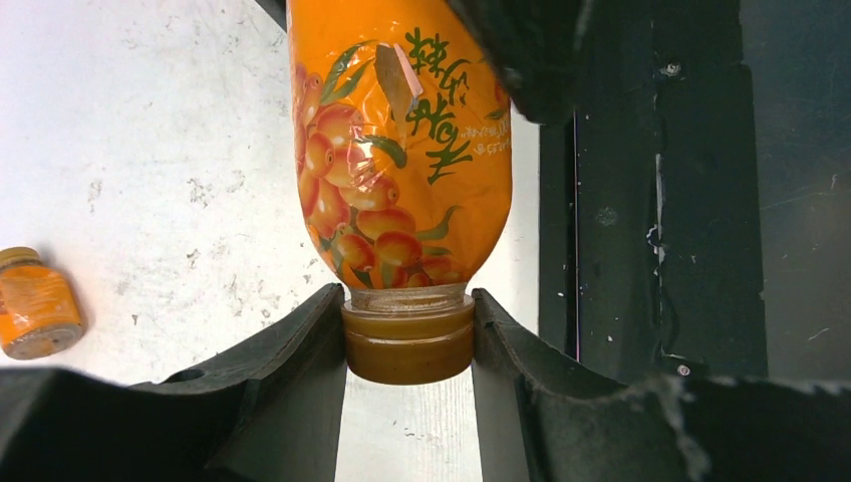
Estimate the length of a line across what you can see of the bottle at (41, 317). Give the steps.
Real size ≈ 10.3 cm
Opposite edges: (41, 261), (41, 356)
Apparent size = 356 − 261 = 95 px
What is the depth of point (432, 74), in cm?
10.0
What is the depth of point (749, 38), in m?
0.34
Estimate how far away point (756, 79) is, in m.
0.34
